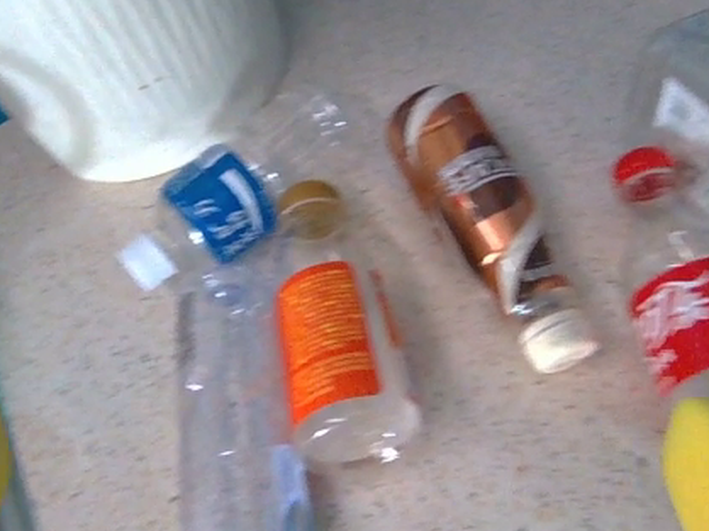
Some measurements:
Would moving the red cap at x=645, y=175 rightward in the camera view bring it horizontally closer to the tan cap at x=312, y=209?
no
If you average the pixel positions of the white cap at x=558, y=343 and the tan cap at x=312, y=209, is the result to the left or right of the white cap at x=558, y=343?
left
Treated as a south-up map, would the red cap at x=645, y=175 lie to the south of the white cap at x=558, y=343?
yes
